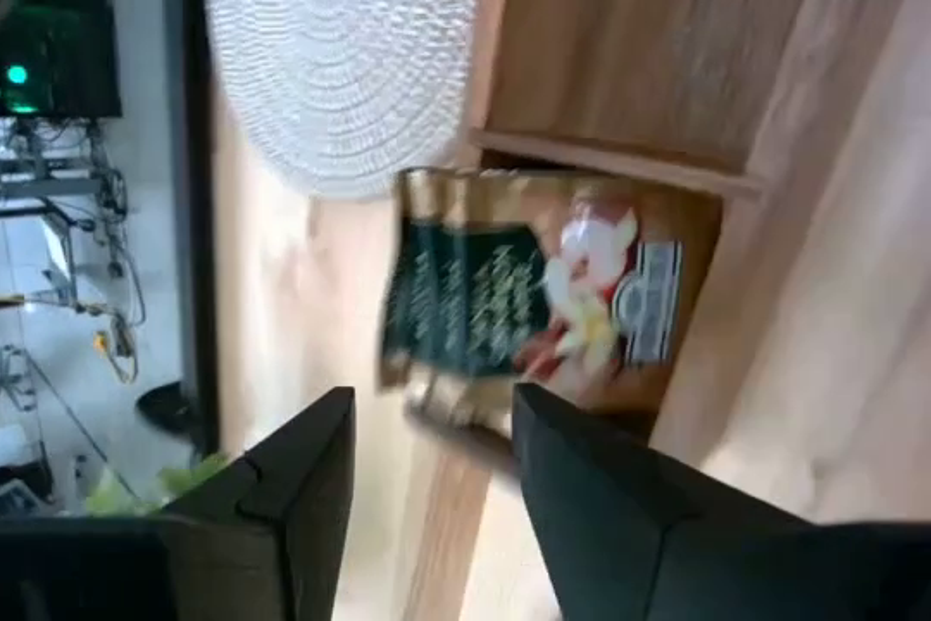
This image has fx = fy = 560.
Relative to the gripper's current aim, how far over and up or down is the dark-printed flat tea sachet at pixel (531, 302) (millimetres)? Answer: Shift it 28 millimeters to the right and 8 millimeters up.
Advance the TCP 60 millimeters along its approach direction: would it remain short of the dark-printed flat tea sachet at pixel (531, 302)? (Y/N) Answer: N
